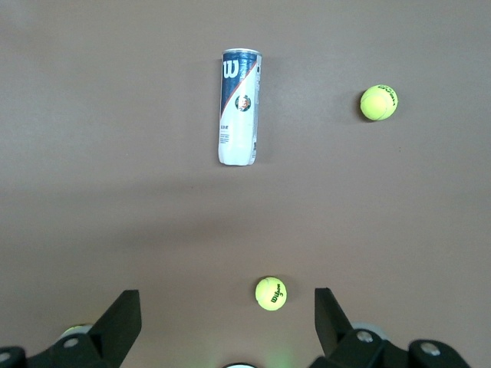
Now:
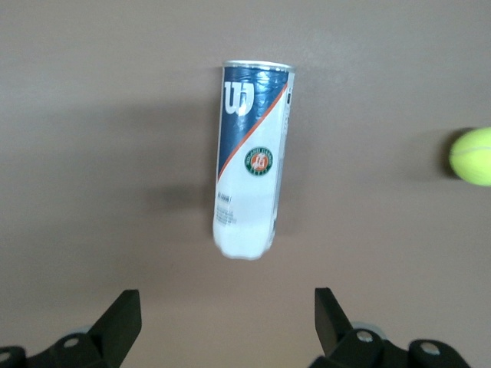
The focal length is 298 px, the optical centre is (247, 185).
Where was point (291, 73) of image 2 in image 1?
[259, 56]
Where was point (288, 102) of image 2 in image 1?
[258, 71]
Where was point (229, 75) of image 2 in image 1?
[225, 57]
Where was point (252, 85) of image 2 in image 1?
[237, 61]
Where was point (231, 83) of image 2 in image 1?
[226, 62]
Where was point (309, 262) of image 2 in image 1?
[281, 181]
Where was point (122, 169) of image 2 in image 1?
[163, 121]
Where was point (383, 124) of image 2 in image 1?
[318, 89]
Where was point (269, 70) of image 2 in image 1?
[247, 53]
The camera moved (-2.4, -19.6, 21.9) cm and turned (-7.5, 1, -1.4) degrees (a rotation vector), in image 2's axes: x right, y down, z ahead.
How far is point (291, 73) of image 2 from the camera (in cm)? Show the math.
In image 1: (259, 56)
Lens distortion: small
Without the rotation = (259, 56) rotated by (7.5, -1, 1.4) degrees = (258, 7)
Disparity in y = 7 - 73 = -66 px
Pixels from centre = 7 - 185 = -178 px
Depth = (focal length * move down - pixels from centre * move ahead) / disparity = (298 * (-19.6) - (-178) * 21.9) / (-66) = (-5840.8 - (-3898.2)) / (-66) = -1942.6 / (-66) = 29.4 cm
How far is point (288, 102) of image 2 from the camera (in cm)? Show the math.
In image 1: (258, 71)
Lens distortion: small
Without the rotation = (258, 71) rotated by (7.5, -1, 1.4) degrees = (257, 24)
Disparity in y = 24 - 102 = -78 px
Pixels from centre = 24 - 185 = -161 px
Depth = (focal length * move down - pixels from centre * move ahead) / disparity = (298 * (-19.6) - (-161) * 21.9) / (-78) = (-5840.8 - (-3525.9)) / (-78) = -2314.9 / (-78) = 29.7 cm
